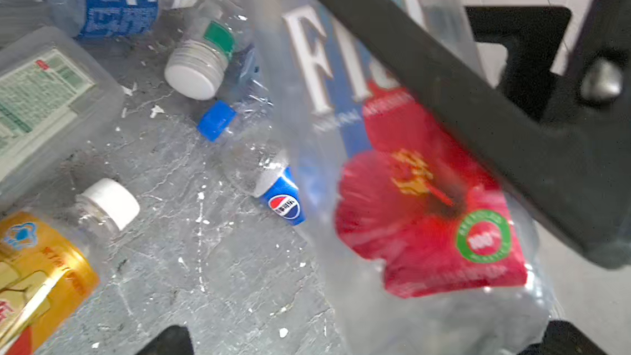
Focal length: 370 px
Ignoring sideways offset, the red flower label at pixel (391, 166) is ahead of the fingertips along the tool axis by 1 cm.
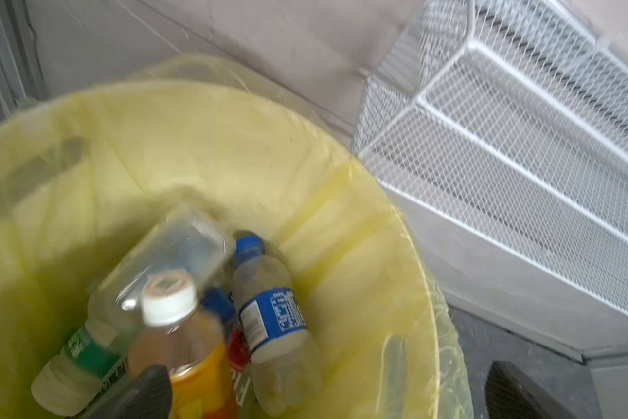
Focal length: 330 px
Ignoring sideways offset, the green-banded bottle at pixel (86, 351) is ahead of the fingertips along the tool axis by 12 cm.
